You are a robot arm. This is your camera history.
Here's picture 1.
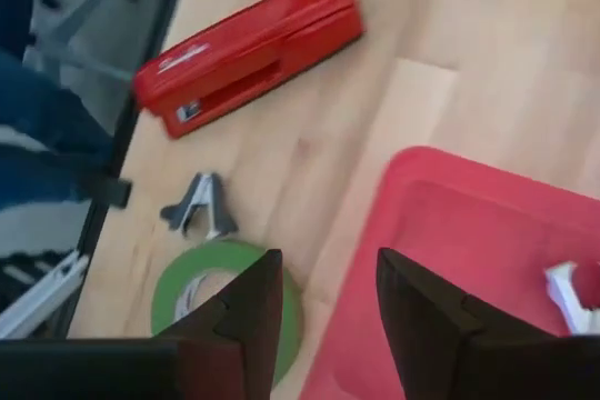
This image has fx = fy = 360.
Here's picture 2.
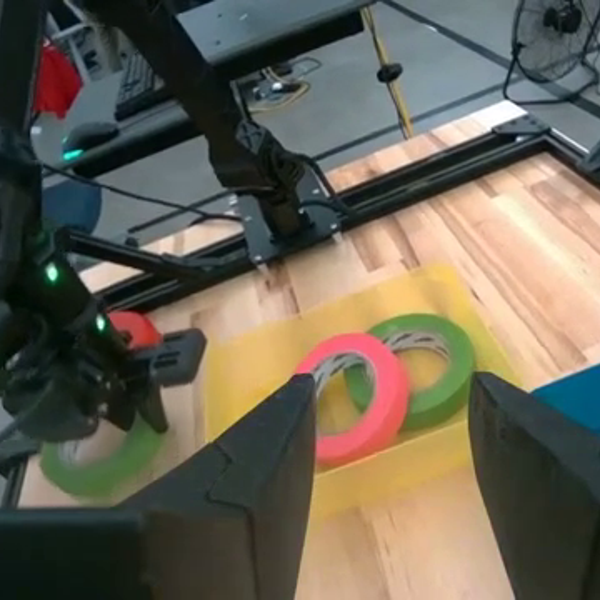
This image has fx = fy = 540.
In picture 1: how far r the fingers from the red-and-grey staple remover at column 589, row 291 The separation between the fingertips and the red-and-grey staple remover at column 589, row 291 measures 21.0 centimetres.
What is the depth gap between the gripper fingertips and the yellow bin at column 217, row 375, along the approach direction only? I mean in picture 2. Only counting the approach direction, the yellow bin at column 217, row 375 is forward of the fingertip plane by 37.0 centimetres.
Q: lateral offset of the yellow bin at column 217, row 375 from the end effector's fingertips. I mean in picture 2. The left/right displacement of the yellow bin at column 217, row 375 relative to the tool tip is 13.5 centimetres to the left.
